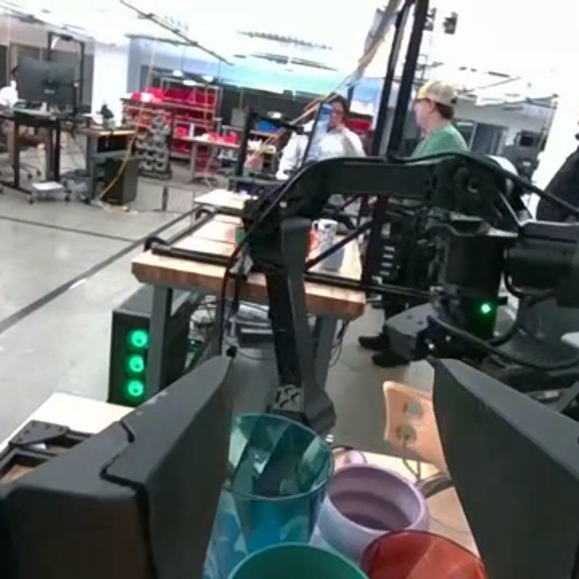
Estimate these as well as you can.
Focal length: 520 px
Query: Which way, rightward or leftward in the camera's view, must the teal tumbler near (280, 455) be slid to knock into the purple mug near (373, 505)?
Result: Rightward.
Query: If the box drawn around the teal tumbler near (280, 455) is expanded until it covers the purple mug near (373, 505) too, which vertical edge of the box stays where it was, the left or right one?
Result: Left.
